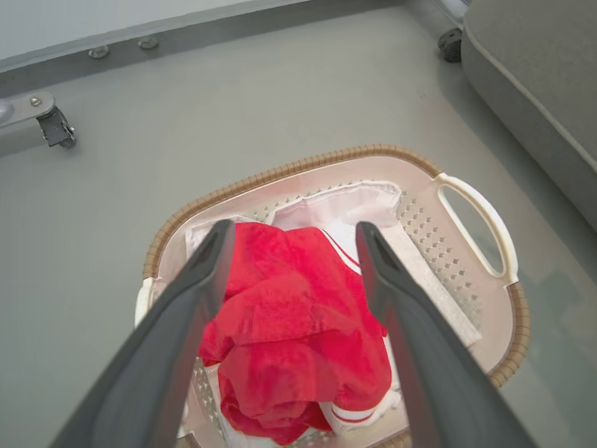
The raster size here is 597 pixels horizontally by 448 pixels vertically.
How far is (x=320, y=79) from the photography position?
55.5 cm

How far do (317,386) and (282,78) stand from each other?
51.3 cm

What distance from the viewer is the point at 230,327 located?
0.721ft

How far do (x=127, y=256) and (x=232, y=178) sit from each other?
0.183 m

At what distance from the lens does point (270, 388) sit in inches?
8.03

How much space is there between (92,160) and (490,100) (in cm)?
63.7

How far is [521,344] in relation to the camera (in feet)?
0.789

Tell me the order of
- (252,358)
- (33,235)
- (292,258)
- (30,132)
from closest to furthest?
1. (252,358)
2. (292,258)
3. (33,235)
4. (30,132)

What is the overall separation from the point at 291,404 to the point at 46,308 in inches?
13.98

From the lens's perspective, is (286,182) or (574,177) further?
(574,177)

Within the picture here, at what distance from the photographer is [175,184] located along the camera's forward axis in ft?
1.474

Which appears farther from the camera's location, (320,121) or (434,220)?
(320,121)

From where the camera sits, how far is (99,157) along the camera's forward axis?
459 mm

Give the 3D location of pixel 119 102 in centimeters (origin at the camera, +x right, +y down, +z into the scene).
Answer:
(-31.1, -21.2, 50.6)

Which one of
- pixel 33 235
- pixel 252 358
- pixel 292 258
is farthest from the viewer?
pixel 33 235

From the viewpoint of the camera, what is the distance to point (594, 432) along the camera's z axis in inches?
13.97

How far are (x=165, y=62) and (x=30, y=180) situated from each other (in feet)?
1.018

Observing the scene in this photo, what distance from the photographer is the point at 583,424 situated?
0.358m

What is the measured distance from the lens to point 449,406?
0.056m

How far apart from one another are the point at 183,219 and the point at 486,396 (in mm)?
259

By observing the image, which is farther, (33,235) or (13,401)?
(33,235)

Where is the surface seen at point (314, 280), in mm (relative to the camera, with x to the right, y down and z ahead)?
(15, 54, 295)

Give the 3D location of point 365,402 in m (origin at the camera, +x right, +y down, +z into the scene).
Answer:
(0.049, 0.129, 0.224)
